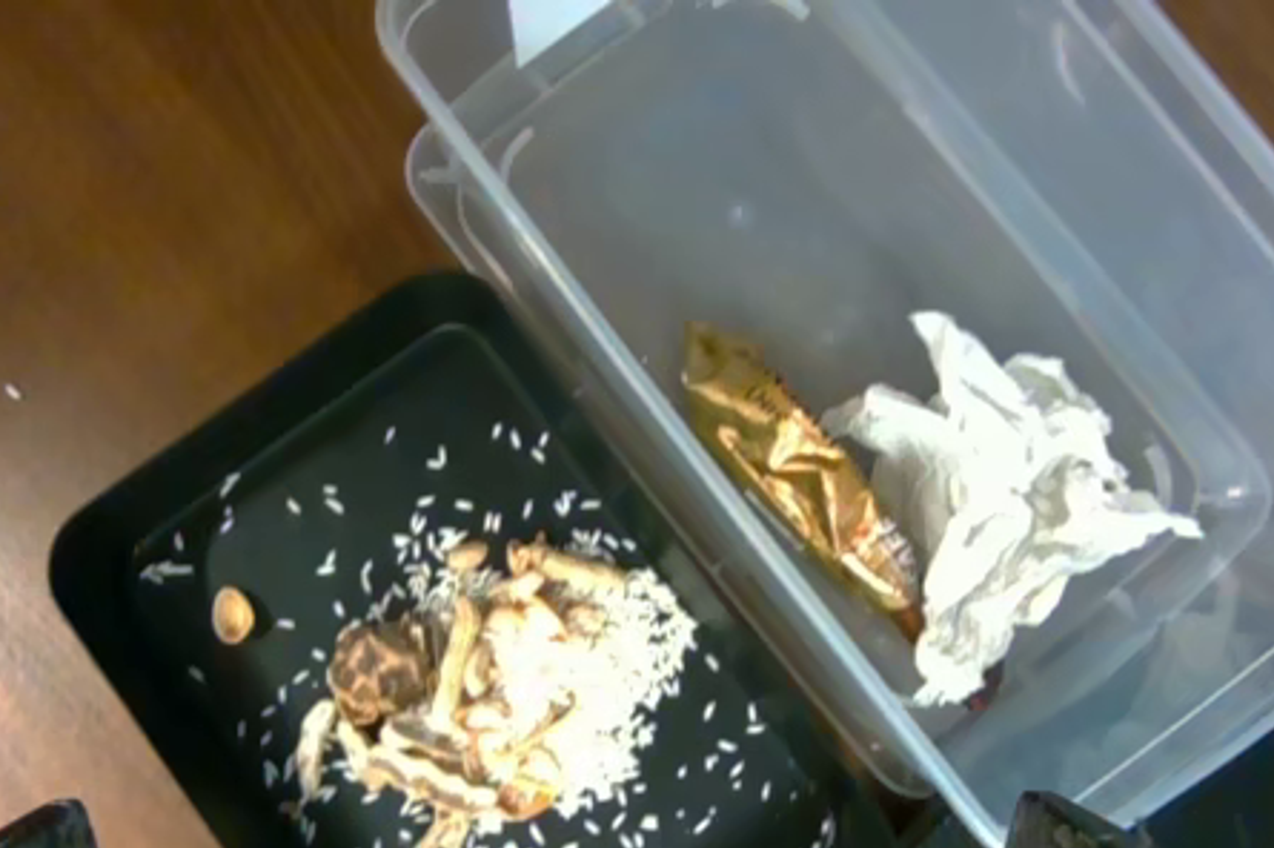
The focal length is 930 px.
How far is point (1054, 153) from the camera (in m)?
0.34
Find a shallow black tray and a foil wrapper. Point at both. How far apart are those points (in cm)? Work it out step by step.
Shallow black tray: pixel (422, 376), depth ≈ 36.2 cm
Foil wrapper: pixel (760, 431), depth ≈ 33.4 cm
Difference in the image plane ≈ 12.7 cm
Depth difference = 36.2 - 33.4 = 2.8 cm
Total distance = sqrt(difference in the image plane^2 + depth difference^2) = sqrt(12.7^2 + 2.8^2) = 13.0 cm
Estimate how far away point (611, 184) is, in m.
0.37
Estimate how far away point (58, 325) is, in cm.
36.7
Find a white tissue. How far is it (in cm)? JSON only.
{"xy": [1000, 477], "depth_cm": 31.3}
